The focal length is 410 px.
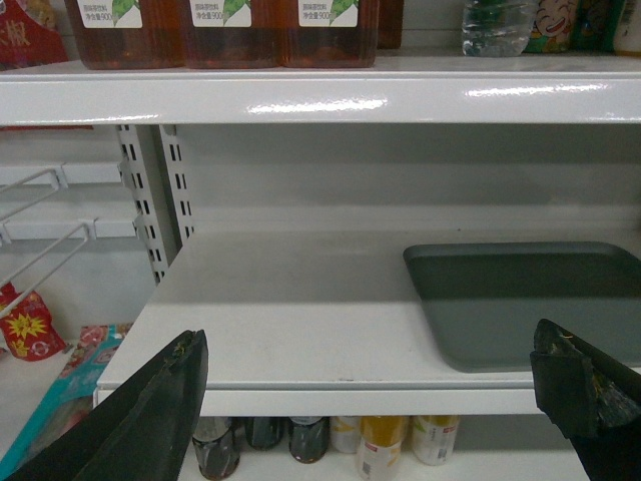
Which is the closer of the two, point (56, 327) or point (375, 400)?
point (375, 400)

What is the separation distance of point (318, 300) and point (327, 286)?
0.115 ft

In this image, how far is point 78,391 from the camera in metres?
0.65

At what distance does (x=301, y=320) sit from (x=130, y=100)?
0.32m

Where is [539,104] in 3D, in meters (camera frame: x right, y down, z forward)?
(0.137, -0.094, 0.262)

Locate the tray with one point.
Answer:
(531, 300)

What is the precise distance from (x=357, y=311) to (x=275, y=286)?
0.414ft

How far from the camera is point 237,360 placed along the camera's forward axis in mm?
442

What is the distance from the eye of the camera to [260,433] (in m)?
0.64

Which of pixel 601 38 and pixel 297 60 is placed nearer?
pixel 297 60

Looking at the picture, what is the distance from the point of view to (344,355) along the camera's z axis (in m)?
0.45

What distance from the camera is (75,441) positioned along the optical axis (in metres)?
0.07

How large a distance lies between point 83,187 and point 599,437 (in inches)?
29.29

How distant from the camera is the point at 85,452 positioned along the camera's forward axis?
0.06m

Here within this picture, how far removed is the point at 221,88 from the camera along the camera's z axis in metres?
0.26

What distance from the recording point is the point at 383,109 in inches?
10.34

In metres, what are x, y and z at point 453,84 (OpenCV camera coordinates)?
(0.079, -0.104, 0.257)

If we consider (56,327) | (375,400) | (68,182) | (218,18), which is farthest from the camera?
(56,327)
